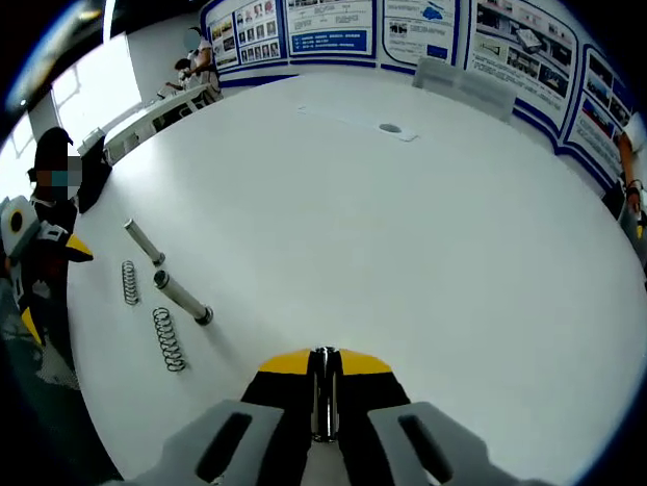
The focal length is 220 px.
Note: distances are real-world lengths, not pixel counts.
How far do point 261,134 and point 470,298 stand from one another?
380mm

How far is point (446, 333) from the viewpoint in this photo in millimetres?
130

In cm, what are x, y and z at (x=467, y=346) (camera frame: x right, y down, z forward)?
(10.4, 7.4, 12.1)

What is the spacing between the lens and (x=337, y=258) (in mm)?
175

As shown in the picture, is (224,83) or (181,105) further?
(224,83)

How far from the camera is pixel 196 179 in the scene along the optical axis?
0.27 metres

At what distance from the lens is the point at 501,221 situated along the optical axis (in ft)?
0.64

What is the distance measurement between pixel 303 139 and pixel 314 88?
1.388 feet

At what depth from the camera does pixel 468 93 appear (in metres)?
0.55

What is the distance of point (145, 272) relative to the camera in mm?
173

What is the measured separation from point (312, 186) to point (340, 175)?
3.8cm

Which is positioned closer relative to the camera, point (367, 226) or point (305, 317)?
point (305, 317)

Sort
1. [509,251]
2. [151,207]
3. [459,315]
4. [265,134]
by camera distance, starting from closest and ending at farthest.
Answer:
1. [459,315]
2. [509,251]
3. [151,207]
4. [265,134]

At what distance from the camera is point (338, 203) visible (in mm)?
215

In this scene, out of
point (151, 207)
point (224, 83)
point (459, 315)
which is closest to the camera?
point (459, 315)

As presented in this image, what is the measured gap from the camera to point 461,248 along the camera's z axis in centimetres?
17.5

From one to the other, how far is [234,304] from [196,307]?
0.103ft

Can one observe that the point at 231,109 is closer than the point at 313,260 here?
No

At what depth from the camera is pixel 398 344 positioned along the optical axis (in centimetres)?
12.9

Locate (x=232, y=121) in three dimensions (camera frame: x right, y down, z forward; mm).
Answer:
(-209, -280, 418)

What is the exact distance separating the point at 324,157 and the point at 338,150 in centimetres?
2.9

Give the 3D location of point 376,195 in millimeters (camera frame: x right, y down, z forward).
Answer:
(55, -50, 222)

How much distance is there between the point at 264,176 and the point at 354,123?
0.21 m
